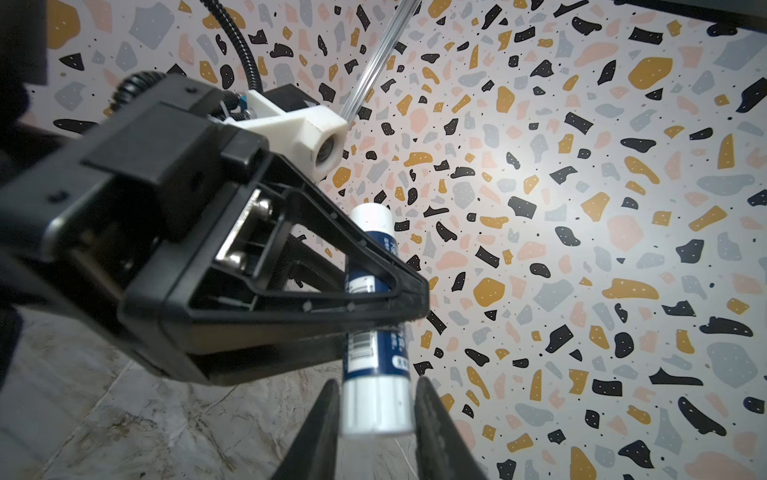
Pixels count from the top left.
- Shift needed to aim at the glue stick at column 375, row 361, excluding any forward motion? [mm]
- 0 mm right, then 10 mm up.
